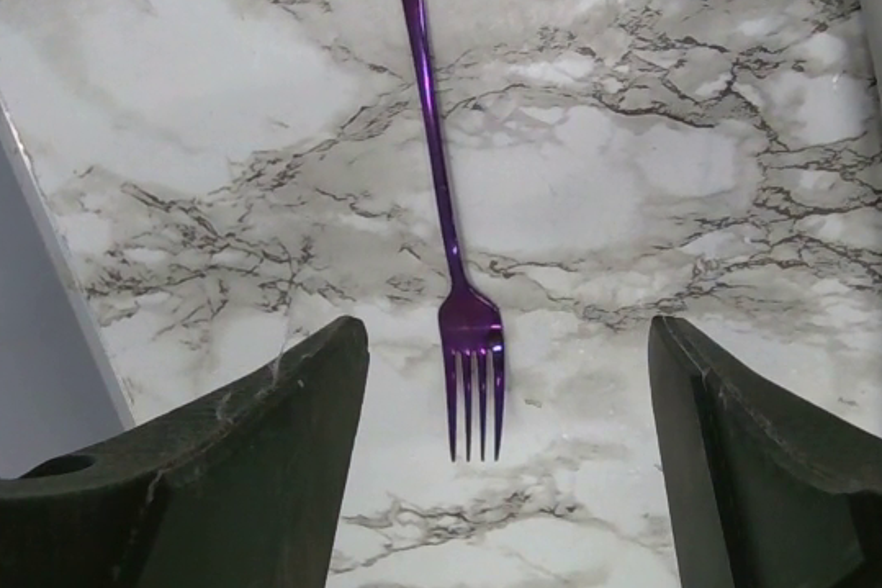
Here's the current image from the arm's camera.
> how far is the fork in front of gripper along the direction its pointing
0.064 meters
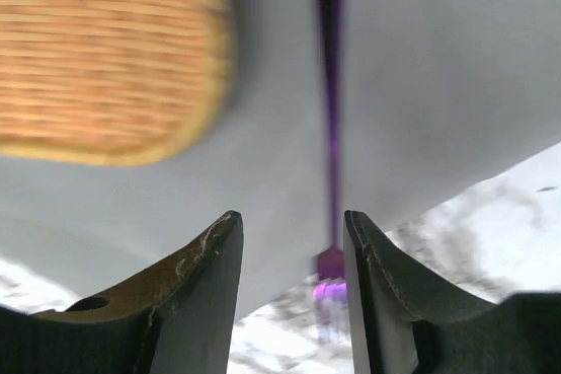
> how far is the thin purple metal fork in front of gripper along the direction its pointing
0.033 meters
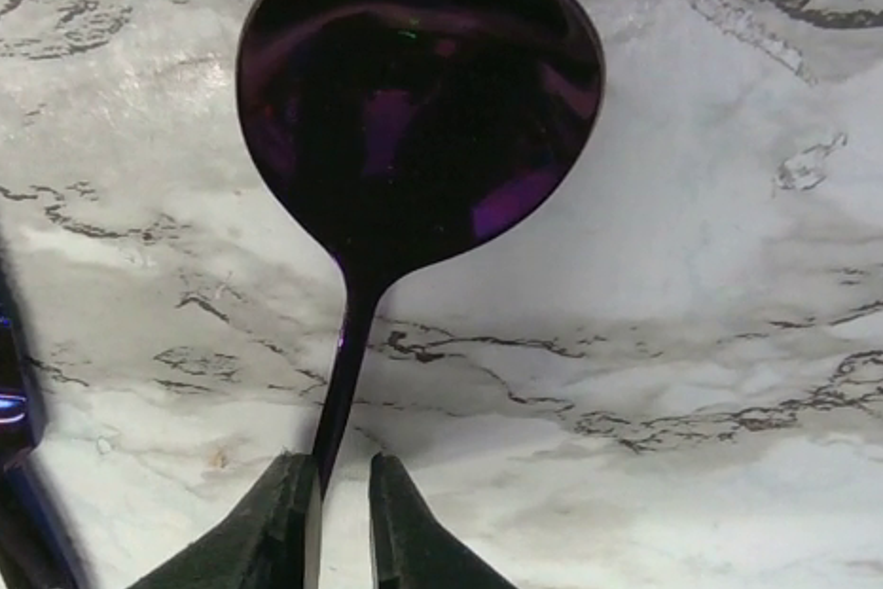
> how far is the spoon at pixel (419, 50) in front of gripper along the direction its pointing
0.008 meters
